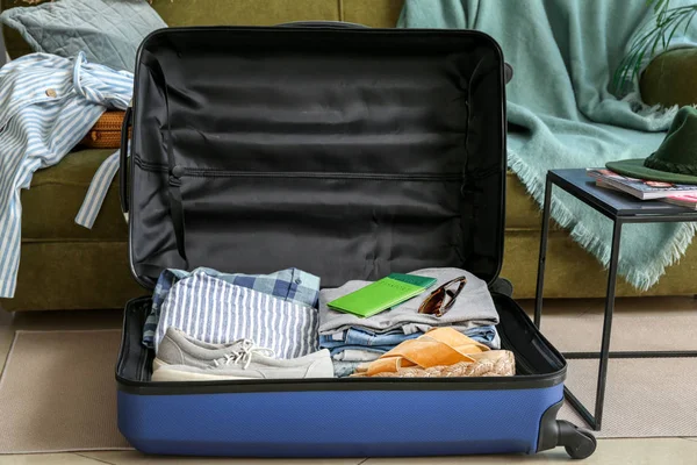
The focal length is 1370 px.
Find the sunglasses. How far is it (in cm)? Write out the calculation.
Pixel: (442, 298)
Opposite edges: (422, 313), (466, 278)
Apparent size = sqrt((466 - 422)^2 + (313 - 278)^2) = 56 px
True size ≈ 9.2 cm
Depth = focal length * true size / apparent size = 1370 * 9.2 / 56 = 225.1 cm
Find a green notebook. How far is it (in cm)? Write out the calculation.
Pixel: (382, 294)
Opposite edges: (329, 306), (435, 278)
Apparent size = sqrt((435 - 329)^2 + (306 - 278)^2) = 110 px
True size ≈ 18.0 cm
Depth = focal length * true size / apparent size = 1370 * 18.0 / 110 = 224.2 cm
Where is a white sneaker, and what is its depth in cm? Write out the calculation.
Pixel: (248, 365)
Opposite edges: (152, 374), (331, 363)
Apparent size = sqrt((331 - 152)^2 + (374 - 363)^2) = 179 px
True size ≈ 27.2 cm
Depth = focal length * true size / apparent size = 1370 * 27.2 / 179 = 208.2 cm
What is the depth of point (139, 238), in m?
2.360
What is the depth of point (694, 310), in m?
2.780
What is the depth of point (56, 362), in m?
2.462
